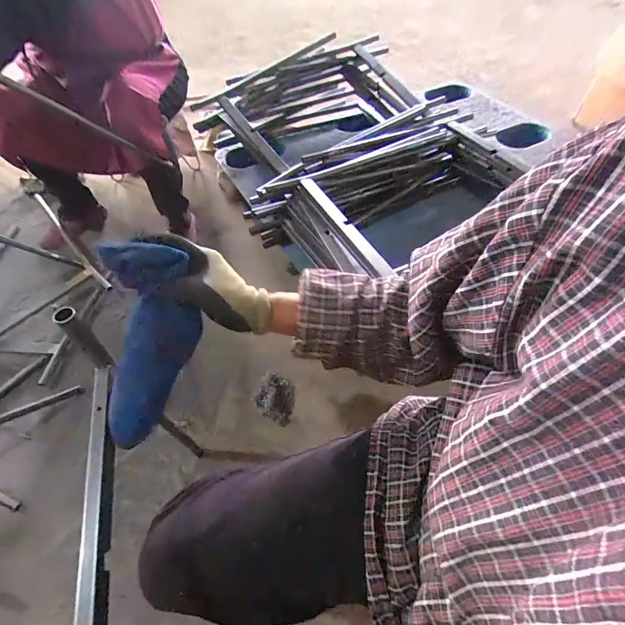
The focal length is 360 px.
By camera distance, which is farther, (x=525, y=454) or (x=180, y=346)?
(x=180, y=346)

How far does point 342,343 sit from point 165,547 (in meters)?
0.312

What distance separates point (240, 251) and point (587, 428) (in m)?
1.385

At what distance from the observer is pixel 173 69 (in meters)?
1.182

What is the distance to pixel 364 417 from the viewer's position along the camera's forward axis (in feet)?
2.805

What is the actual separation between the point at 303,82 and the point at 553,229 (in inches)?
53.34

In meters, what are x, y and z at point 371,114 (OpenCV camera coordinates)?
(0.250, -0.845, 1.519)

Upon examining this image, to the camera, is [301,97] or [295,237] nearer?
[295,237]

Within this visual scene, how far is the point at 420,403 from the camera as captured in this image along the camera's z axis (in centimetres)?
48.7

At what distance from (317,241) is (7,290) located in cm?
101.6

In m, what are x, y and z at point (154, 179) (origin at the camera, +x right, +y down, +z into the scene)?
(-0.506, -0.424, 1.138)

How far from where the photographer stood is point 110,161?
3.995 ft

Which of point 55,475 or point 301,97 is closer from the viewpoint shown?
point 55,475

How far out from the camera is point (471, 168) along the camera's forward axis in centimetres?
108.1

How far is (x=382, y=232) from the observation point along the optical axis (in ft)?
3.566

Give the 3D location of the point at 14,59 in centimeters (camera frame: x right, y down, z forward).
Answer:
(-89.9, -76.3, 107.5)

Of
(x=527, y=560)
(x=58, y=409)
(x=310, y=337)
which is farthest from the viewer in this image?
(x=58, y=409)

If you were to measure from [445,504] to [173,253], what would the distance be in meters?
0.355

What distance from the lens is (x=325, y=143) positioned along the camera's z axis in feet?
4.883

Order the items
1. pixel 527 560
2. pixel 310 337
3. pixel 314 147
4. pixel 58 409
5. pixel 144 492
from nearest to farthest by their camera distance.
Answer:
pixel 527 560 → pixel 310 337 → pixel 144 492 → pixel 58 409 → pixel 314 147

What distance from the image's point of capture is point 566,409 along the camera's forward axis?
0.197 m

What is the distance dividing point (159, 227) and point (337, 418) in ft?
4.373

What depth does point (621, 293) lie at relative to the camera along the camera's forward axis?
180mm
